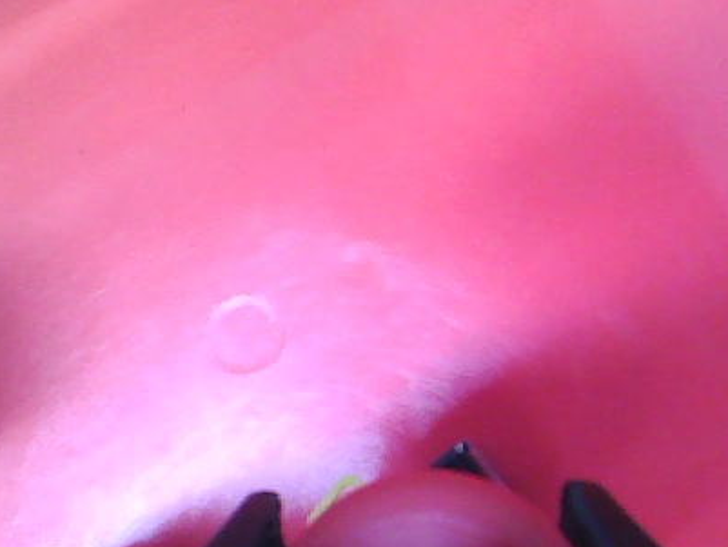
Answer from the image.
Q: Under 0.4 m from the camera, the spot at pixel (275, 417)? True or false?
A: True
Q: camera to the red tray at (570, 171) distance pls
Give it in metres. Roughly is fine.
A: 0.18
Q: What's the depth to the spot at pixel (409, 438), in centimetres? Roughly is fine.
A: 18
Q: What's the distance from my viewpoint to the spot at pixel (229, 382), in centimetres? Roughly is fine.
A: 18
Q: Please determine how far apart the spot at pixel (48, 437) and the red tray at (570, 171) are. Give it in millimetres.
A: 119
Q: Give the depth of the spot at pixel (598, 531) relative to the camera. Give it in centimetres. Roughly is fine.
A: 10
